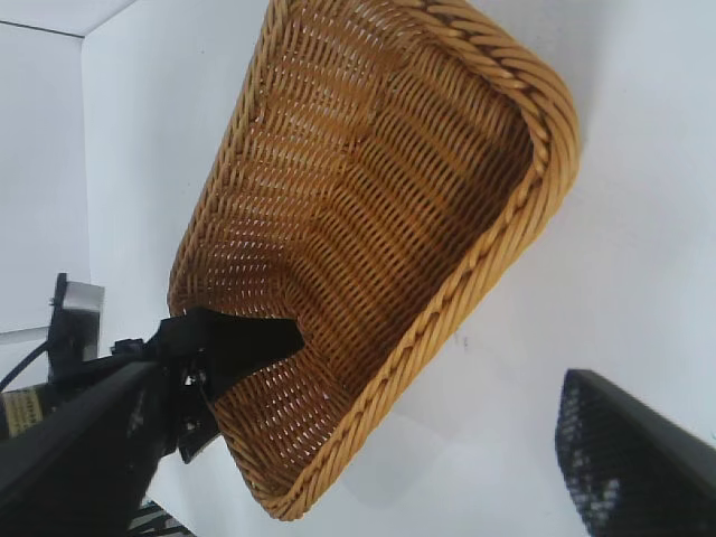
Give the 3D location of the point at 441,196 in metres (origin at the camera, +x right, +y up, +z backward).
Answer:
(0.043, 0.036, -0.311)

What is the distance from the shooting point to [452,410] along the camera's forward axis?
0.315 meters

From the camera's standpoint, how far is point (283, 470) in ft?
1.026

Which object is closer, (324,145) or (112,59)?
(324,145)

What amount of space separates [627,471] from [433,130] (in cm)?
24.2

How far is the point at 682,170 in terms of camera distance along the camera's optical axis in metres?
0.231

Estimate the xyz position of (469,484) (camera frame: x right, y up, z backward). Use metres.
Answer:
(0.057, -0.121, -0.309)

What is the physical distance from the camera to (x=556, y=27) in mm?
267

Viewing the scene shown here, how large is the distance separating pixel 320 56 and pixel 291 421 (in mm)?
215

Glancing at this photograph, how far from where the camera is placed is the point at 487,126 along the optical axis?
0.290m

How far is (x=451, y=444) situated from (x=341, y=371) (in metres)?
0.089

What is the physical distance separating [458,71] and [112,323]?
52.7 centimetres

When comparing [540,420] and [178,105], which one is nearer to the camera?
[540,420]

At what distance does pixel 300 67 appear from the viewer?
30.9cm

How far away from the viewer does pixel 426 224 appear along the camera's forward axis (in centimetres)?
31.8

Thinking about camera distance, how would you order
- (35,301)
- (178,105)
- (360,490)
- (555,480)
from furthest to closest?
(35,301), (178,105), (360,490), (555,480)

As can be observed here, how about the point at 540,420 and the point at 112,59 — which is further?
the point at 112,59

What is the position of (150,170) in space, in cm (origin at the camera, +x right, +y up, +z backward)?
(-21.5, 9.2, -57.2)

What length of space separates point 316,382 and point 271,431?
0.046 metres

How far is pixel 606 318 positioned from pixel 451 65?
0.498 ft

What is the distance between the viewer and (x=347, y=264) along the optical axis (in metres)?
0.364

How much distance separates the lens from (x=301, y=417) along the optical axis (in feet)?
1.152

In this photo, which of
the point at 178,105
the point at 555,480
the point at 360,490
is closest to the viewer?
the point at 555,480
